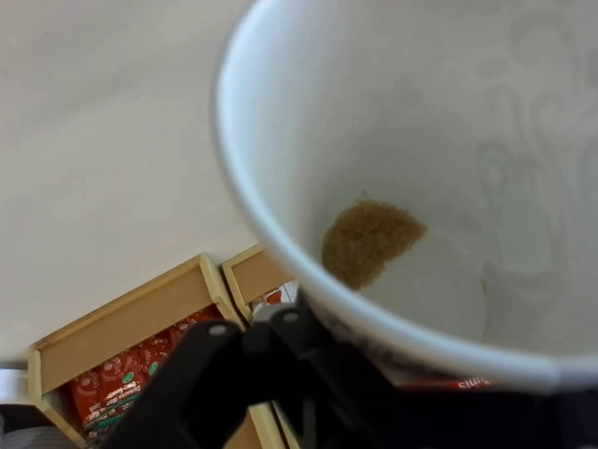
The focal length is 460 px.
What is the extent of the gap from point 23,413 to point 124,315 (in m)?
0.128

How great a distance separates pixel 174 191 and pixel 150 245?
0.194 feet

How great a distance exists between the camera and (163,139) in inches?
12.63

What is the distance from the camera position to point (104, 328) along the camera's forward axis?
1.316ft

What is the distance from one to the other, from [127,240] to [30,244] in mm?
65

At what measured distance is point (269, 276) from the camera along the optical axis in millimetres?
400

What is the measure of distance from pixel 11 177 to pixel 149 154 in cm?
8.4

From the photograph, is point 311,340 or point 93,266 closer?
point 311,340

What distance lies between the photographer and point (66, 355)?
1.318 feet

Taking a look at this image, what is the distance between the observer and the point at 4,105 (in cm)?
26.9

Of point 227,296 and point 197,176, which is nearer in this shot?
point 197,176

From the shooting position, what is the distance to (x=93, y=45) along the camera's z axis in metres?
0.264

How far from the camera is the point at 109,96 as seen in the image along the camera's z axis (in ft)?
0.942

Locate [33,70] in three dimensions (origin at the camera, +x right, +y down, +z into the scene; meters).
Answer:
(-0.146, -0.085, 0.262)

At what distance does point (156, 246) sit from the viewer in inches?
15.23

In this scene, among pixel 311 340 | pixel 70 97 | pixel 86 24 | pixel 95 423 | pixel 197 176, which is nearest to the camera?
pixel 311 340

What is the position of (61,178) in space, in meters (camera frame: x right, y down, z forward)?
(-0.158, -0.030, 0.314)

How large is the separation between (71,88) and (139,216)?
11.1cm

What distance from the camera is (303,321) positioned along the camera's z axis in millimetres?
118

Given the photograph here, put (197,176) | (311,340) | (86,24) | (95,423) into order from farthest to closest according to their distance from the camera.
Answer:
1. (95,423)
2. (197,176)
3. (86,24)
4. (311,340)

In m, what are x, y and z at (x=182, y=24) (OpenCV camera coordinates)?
(-0.068, -0.117, 0.273)

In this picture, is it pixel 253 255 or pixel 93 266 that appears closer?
pixel 93 266

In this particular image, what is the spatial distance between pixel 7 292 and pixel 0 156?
0.128m
